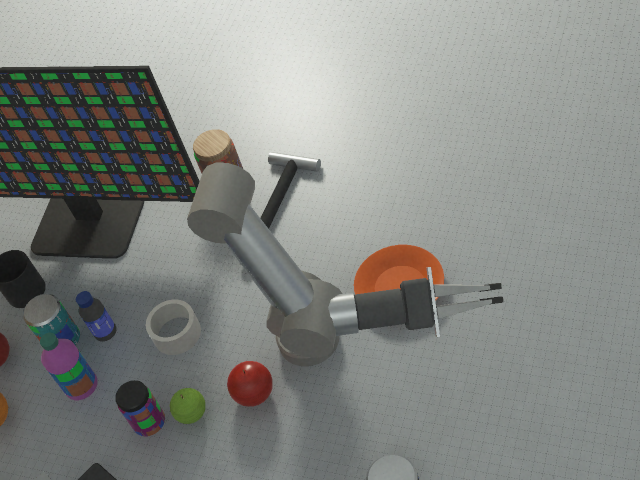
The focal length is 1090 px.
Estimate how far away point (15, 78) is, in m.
1.959
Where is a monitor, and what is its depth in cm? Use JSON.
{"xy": [89, 153], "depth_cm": 209.7}
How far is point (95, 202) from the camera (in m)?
2.277
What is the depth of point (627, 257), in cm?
199.3
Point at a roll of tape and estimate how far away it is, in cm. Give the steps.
Location: (166, 315)
Edges: (161, 303), (185, 351)
Apparent span = √((185 - 161)² + (351 - 303)²) = 54 px
Physical span ≈ 10.5 cm
Distance = focal length × physical span / apparent span = 1090 × 10.5 / 54 = 211.9 cm
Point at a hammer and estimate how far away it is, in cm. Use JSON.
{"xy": [285, 179], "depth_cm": 224.4}
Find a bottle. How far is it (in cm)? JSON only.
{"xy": [95, 316], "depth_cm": 205.3}
